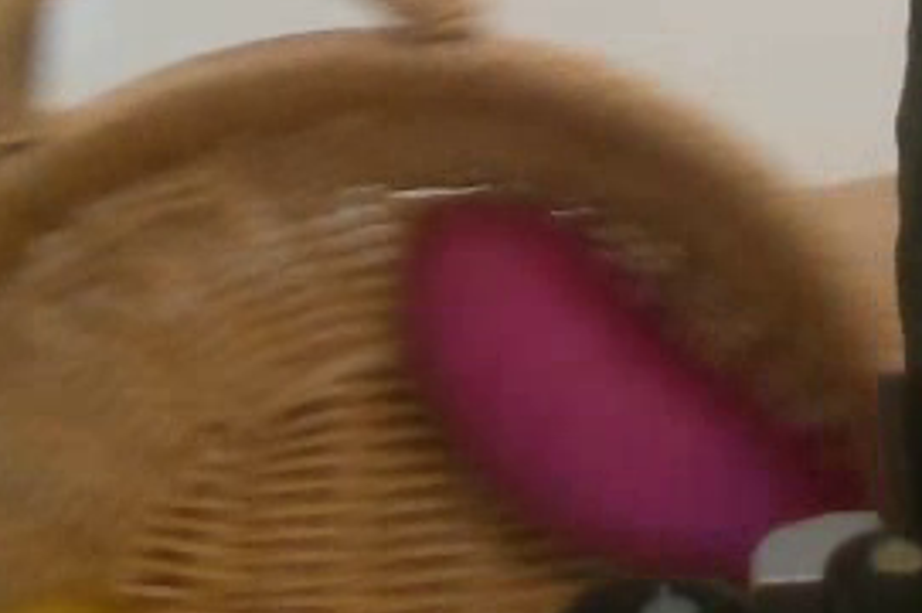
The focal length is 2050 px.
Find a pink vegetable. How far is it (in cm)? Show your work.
Position in the image: (627, 447)
Endpoints: (522, 506), (665, 333)
Size in the image = √((665 - 522)² + (506 - 333)²) = 224 px
Real size ≈ 4.3 cm
Distance = focal length · real size / size in the image = 2050 · 4.3 / 224 = 39.4 cm
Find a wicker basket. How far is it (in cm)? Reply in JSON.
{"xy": [113, 372], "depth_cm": 43.0}
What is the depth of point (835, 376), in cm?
36.8
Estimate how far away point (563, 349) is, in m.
0.39
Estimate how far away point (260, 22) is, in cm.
49.3
